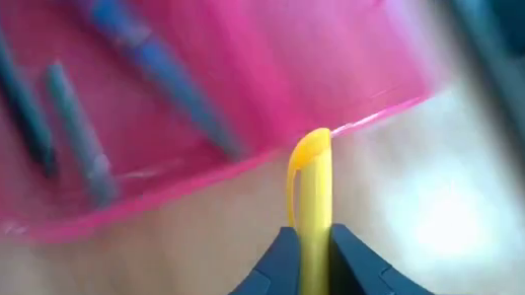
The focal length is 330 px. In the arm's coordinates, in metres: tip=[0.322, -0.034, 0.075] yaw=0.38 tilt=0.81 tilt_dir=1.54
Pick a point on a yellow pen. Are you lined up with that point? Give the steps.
Yellow pen: at (309, 161)
Going straight down, the gripper lands at: (234, 269)
Error right in the picture ≈ -0.009 m (measured parallel to the ground, though from here the point appears right of the landing spot)
Error up in the picture ≈ 0.022 m
Picture right, in the arm's axes = (cos(yaw), sin(yaw)) = (cos(0.38), sin(0.38)) = (0.929, 0.371)
Picture up, in the arm's axes = (-sin(yaw), cos(yaw)) = (-0.371, 0.929)
Move = error right × picture right + error up × picture up = -0.009 × (0.929, 0.371) + 0.022 × (-0.371, 0.929) = (-0.017, 0.017) m
Goal = tip + move = (0.322, -0.034) + (-0.017, 0.017) = (0.305, -0.017) m
Distance to move = √((-0.017)² + 0.017²) = 0.024 m
Lined up (within 0.02 m)? 0.024 ≥ 0.02, so no
